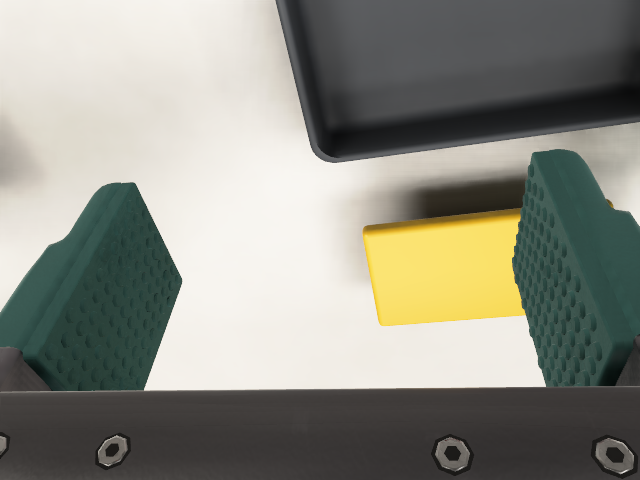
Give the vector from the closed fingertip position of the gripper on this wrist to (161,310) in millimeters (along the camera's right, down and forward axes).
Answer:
(-46, 23, 4)

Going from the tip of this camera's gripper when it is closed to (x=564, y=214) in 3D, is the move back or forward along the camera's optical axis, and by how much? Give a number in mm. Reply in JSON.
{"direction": "back", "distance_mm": 36}

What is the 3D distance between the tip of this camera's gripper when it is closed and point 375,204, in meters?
0.137

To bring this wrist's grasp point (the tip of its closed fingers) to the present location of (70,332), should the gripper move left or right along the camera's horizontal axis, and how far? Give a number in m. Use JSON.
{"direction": "left", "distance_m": 0.052}

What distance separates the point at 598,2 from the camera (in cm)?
18.4

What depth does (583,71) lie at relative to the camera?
202 millimetres

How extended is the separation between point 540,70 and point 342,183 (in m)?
0.103

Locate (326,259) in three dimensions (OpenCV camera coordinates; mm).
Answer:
(4, 12, 295)

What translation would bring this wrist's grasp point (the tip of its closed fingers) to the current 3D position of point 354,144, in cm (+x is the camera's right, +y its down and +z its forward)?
(1.2, -3.7, 8.3)

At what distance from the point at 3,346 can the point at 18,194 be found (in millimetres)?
217

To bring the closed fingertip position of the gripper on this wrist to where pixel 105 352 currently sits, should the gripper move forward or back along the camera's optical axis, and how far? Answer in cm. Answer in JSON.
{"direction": "back", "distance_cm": 2.2}

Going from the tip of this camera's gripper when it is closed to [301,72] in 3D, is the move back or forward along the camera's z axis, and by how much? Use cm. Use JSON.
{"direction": "forward", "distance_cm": 5.5}

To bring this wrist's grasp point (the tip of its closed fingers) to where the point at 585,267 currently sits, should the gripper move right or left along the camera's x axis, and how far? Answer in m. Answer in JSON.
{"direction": "right", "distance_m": 0.042}

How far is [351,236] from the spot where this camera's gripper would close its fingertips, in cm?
15.1

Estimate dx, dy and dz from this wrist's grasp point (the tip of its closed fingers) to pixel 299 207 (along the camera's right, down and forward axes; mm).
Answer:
(-14, -14, 137)

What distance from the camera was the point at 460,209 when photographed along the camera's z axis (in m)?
0.264

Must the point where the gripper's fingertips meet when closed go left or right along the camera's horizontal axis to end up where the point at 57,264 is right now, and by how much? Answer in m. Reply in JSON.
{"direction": "left", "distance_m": 0.058}

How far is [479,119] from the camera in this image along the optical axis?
21.0 centimetres

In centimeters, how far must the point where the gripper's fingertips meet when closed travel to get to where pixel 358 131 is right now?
10.1

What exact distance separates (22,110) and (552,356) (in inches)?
9.76
